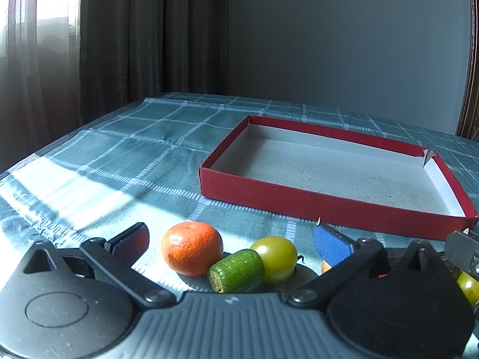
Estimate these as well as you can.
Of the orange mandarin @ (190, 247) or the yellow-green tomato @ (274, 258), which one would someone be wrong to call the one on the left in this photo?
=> The yellow-green tomato
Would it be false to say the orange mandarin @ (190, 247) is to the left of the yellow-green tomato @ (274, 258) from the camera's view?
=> No
